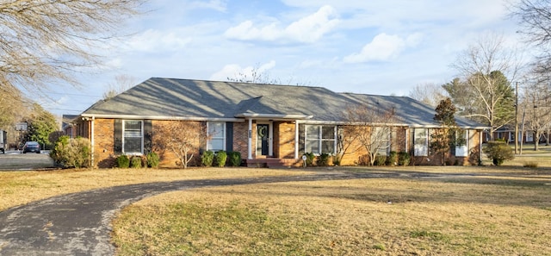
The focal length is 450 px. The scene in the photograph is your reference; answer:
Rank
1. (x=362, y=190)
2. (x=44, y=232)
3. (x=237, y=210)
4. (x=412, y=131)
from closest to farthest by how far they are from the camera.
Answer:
(x=44, y=232), (x=237, y=210), (x=362, y=190), (x=412, y=131)

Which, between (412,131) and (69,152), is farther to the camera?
(412,131)

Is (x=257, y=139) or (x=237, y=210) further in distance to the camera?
(x=257, y=139)

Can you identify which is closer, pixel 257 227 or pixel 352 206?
pixel 257 227

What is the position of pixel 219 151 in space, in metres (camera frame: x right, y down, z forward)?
(-2.64, 1.11, 21.59)

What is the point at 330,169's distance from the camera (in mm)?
21406

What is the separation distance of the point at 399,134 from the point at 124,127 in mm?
14540

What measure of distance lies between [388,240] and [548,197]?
25.6ft

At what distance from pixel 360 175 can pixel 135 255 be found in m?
13.5

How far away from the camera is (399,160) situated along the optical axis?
82.0 ft

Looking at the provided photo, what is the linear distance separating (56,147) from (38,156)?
60.7 feet

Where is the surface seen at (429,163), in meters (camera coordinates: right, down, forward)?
(8.86, 2.03, 26.17)

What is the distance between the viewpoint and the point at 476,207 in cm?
970

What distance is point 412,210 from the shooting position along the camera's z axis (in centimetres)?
901

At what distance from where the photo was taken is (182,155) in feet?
68.9

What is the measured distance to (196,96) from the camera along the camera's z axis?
952 inches

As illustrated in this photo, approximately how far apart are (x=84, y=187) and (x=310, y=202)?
7.07 meters

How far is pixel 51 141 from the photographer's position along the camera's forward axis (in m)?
37.8

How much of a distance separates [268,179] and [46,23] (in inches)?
327

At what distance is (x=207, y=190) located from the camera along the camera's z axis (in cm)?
1248

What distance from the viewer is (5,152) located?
4394 cm

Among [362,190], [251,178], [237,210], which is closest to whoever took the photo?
[237,210]

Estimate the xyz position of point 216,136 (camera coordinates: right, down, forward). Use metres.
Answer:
(-2.88, 0.42, 22.17)
